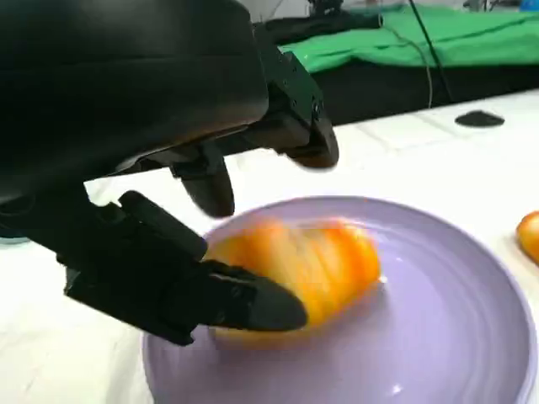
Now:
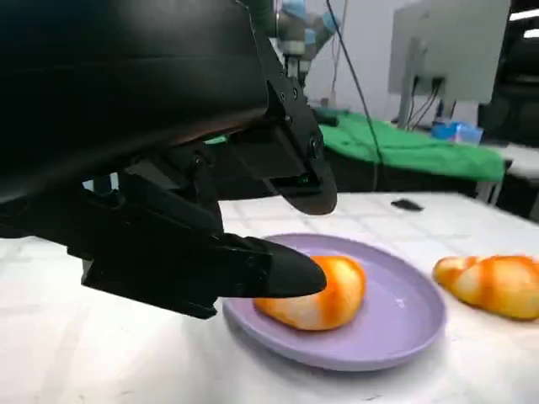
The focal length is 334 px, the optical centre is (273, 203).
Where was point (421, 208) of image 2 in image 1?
[501, 120]
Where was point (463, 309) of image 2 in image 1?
out of view
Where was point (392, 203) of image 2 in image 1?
[456, 119]
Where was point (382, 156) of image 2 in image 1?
[438, 54]
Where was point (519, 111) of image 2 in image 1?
out of view
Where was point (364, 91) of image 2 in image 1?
out of view
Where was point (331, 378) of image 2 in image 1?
out of view
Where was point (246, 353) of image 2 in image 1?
out of view
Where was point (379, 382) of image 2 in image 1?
out of view
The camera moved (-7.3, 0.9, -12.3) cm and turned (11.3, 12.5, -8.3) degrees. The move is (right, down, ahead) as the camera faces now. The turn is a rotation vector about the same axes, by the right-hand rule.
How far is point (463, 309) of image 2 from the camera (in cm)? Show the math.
Match in image 1: out of view, so can't triangulate
Depth by eye ~ 32.0 cm
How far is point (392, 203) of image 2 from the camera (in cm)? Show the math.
Match in image 1: (456, 119)
Lens distortion: small
Corrected for the turn = (456, 119) rotated by (-11.3, -12.5, 8.3) degrees = (372, 210)
Parallax in x = 372 - 392 = -20 px
Pixels from centre = 372 - 273 = 99 px
Depth = (focal length * move right - pixels from centre * move ahead) / parallax = (334 * (-7.3) - 99 * (-12.3)) / (-20) = (-2438.2 - (-1217.7)) / (-20) = -1220.5 / (-20) = 61.0 cm
